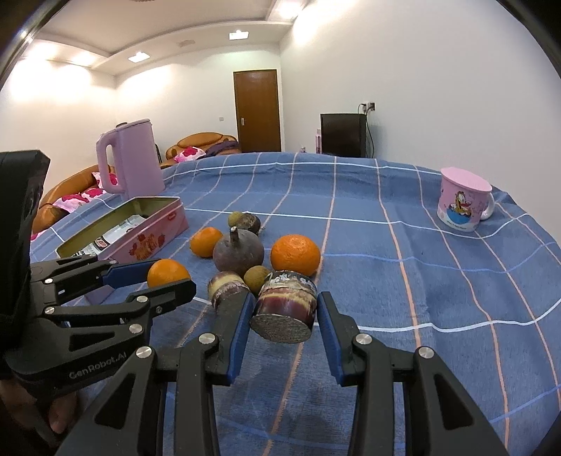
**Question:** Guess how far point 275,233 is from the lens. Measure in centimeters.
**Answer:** 28.0 cm

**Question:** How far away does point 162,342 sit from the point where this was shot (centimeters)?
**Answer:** 14.0 cm

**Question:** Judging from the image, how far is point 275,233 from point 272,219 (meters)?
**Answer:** 0.044 m

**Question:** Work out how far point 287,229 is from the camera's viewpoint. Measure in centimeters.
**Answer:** 28.6 cm

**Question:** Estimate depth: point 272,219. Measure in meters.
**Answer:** 0.317 m

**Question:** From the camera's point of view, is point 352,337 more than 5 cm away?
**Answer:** Yes

